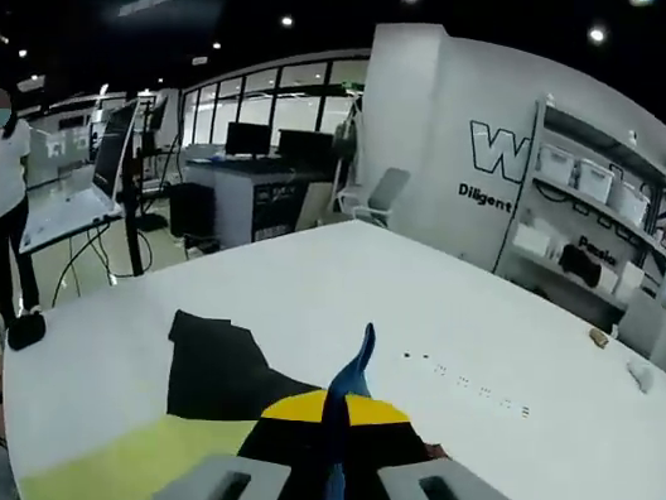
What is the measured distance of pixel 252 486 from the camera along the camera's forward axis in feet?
0.135

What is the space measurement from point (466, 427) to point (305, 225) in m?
2.422

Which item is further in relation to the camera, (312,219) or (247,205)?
(312,219)

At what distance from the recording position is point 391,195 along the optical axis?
2.010 meters

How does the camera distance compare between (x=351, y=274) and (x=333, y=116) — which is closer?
(x=351, y=274)

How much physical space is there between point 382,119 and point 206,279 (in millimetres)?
2326

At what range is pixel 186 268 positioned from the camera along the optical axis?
0.516 metres

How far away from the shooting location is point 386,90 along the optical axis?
86.11 inches

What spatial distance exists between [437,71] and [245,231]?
224.7 cm

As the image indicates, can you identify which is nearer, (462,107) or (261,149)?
(462,107)

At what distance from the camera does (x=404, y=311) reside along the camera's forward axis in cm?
50.5

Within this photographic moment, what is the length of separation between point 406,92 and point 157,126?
245.4 cm

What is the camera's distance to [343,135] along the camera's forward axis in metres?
2.392

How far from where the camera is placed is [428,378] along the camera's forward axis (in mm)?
343

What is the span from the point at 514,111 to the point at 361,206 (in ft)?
5.716

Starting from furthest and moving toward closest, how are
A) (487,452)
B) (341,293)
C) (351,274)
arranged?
(351,274)
(341,293)
(487,452)

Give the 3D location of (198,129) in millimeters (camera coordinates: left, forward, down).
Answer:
(3047, 5140, -2848)

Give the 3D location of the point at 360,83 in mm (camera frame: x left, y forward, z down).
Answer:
(-357, 2955, -2153)

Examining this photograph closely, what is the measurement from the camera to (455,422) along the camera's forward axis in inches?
10.50

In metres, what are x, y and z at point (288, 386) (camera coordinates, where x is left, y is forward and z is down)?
(0.054, 0.289, 0.165)

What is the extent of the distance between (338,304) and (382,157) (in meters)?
2.158

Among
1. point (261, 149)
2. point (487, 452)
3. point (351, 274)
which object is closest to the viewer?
point (487, 452)

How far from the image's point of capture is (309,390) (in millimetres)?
294
